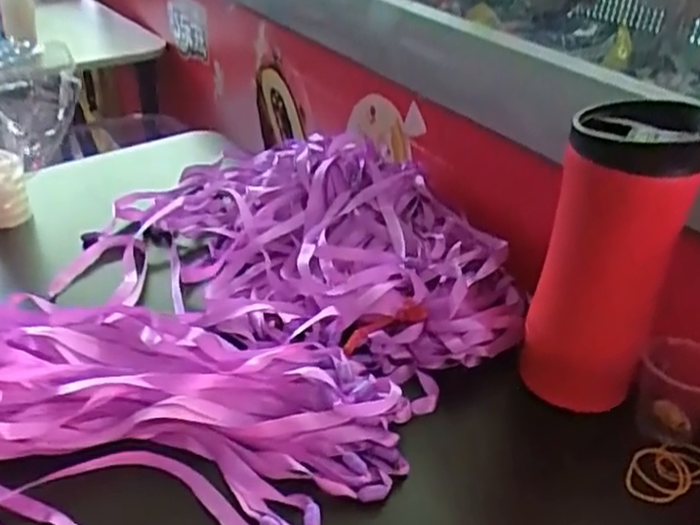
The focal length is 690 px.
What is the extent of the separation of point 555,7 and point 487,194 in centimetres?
89.5

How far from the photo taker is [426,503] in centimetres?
45.5

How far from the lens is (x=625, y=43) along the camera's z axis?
110.5cm

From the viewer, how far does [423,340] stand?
0.48m

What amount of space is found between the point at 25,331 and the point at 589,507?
1.364ft

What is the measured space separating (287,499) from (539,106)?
1.977ft

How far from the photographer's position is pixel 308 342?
1.558 ft

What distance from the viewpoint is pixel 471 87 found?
0.75 meters

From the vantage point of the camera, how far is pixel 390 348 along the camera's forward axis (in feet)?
1.58

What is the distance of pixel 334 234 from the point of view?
0.56 meters

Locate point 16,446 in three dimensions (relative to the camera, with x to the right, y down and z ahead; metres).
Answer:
(-0.193, 0.106, 0.393)

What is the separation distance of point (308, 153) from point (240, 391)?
270 mm

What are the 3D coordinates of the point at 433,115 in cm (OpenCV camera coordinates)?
(8.0, -14.1, 66.7)

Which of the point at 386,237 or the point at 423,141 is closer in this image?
the point at 386,237

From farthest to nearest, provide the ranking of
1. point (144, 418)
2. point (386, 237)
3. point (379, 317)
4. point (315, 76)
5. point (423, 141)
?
point (315, 76) > point (423, 141) > point (386, 237) > point (379, 317) > point (144, 418)

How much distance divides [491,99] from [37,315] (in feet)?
1.73

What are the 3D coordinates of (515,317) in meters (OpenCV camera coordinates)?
(0.118, 0.039, 0.497)

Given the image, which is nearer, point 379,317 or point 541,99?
point 379,317

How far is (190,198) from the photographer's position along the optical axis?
2.132 feet

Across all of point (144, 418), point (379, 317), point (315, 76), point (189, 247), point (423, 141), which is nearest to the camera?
point (144, 418)

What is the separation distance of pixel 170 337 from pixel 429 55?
40.8 cm

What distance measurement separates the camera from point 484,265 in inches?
20.56

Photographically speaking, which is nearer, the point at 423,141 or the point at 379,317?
the point at 379,317
